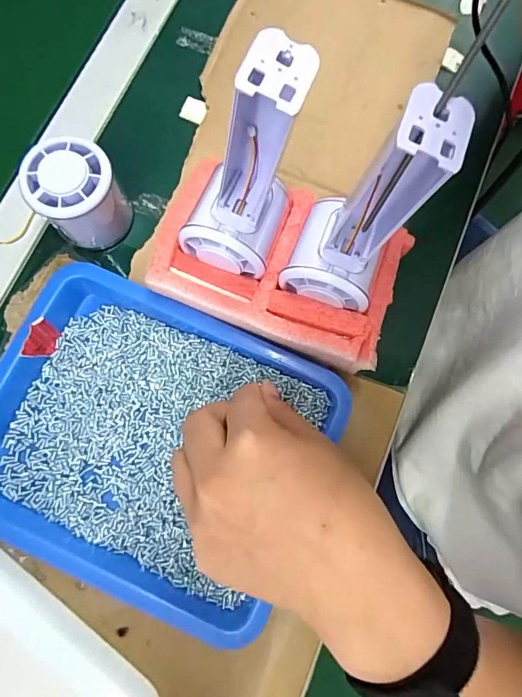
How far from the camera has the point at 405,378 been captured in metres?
0.307

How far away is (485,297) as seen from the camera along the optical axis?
0.360m

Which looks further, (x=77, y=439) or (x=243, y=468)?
(x=77, y=439)

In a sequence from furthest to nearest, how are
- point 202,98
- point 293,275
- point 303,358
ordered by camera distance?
point 202,98, point 303,358, point 293,275

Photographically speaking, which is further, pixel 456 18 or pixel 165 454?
pixel 456 18

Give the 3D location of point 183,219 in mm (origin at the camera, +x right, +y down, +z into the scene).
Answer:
(-50, -84, 279)

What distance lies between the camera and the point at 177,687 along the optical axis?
0.877ft

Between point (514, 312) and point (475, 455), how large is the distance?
11.3cm

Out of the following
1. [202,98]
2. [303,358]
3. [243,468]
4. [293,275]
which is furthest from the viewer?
[202,98]

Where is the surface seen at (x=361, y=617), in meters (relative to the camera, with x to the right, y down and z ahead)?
(0.043, 0.115, 0.185)

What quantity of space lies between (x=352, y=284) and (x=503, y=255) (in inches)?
7.30

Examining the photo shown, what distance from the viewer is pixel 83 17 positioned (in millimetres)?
462

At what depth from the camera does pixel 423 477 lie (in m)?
0.378

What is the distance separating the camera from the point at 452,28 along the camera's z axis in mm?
356

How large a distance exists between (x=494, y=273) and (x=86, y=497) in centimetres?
35.5

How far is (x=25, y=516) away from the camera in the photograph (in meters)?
0.278

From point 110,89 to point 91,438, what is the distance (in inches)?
11.25

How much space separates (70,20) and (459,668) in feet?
2.043

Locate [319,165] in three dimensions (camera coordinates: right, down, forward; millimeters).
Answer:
(46, -143, 333)

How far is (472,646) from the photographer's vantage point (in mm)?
187

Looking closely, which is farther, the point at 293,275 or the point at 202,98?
the point at 202,98

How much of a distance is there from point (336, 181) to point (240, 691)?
354mm

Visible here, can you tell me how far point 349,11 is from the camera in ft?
1.176
